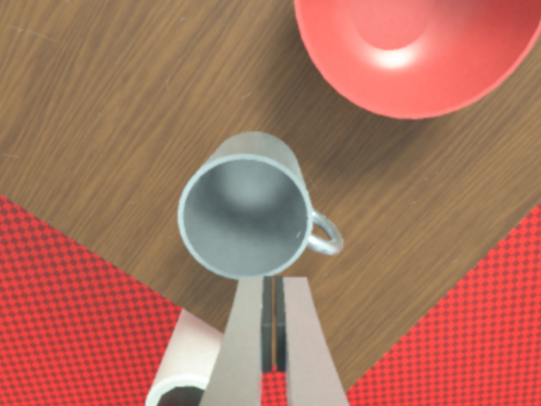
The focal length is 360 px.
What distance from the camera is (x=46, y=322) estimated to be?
1.421m

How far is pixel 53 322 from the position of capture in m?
1.421

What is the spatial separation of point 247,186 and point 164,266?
4.45 inches

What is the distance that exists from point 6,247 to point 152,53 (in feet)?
4.514

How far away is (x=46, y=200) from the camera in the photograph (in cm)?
32.3

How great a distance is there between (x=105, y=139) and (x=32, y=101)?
0.210ft

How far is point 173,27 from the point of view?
277mm

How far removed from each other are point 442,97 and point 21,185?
1.159ft

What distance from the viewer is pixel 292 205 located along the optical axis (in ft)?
0.982

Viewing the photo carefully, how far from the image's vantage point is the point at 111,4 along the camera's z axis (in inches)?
10.72

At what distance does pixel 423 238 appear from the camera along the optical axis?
332 mm

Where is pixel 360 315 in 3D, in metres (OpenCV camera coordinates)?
(0.091, 0.112, 0.359)

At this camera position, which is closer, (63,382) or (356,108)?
(356,108)

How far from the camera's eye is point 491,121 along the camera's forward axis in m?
0.298

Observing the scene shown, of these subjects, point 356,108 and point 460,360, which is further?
point 460,360

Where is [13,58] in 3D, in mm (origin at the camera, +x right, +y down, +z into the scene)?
(-205, -116, 285)
